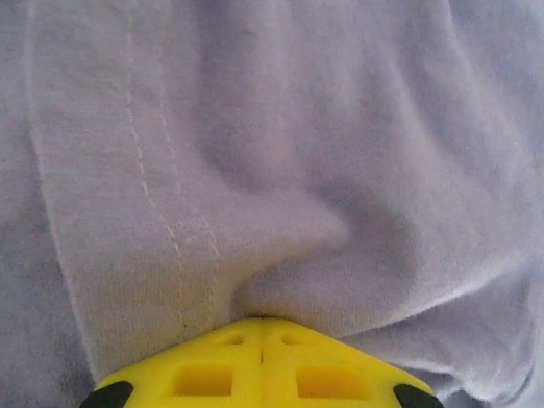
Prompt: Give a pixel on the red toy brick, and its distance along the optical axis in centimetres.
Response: No red toy brick visible

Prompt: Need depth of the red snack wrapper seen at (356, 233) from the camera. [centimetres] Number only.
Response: Not in this picture

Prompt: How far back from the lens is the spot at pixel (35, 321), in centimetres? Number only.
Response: 8.1

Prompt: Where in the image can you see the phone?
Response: Not visible

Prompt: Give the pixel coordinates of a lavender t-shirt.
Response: (270, 142)

